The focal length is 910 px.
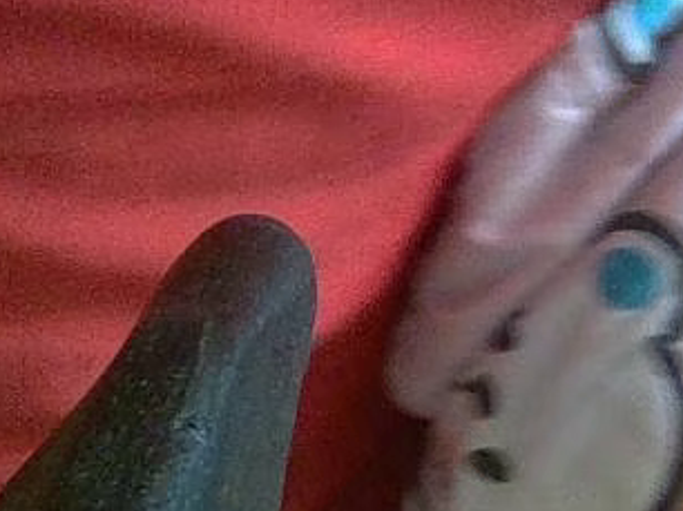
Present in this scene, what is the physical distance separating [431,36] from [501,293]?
19.9cm

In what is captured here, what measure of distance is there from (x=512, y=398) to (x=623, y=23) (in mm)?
171

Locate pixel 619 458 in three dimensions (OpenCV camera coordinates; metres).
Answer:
(0.118, 0.086, 0.373)

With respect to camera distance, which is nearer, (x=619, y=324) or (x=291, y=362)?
(x=291, y=362)

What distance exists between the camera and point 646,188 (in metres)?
0.36

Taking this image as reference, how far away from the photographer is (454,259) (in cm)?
40.6

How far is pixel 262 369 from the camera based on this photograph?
0.08 m

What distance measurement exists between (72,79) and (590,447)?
0.29 m

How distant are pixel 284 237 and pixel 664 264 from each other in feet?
0.95

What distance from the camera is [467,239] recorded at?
0.39 meters

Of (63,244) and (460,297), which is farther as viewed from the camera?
(460,297)

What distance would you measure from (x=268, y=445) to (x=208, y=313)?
0.01 m

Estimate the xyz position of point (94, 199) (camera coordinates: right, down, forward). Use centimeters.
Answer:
(-5.0, -1.2, 19.3)

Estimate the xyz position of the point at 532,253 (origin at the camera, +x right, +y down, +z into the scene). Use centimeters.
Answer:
(8.1, -0.1, 37.9)

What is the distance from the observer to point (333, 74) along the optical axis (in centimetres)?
19.9

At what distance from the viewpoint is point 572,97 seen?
0.35m

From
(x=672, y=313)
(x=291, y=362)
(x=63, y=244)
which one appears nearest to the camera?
(x=291, y=362)

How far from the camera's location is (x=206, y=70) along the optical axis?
0.17 m

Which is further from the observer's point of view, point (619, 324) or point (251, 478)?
point (619, 324)

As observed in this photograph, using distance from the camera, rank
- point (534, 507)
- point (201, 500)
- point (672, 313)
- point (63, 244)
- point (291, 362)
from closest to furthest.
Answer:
1. point (201, 500)
2. point (291, 362)
3. point (63, 244)
4. point (672, 313)
5. point (534, 507)

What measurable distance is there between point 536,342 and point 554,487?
67 mm

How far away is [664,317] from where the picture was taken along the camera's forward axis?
35.7 cm

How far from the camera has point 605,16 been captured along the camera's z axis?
0.35 m
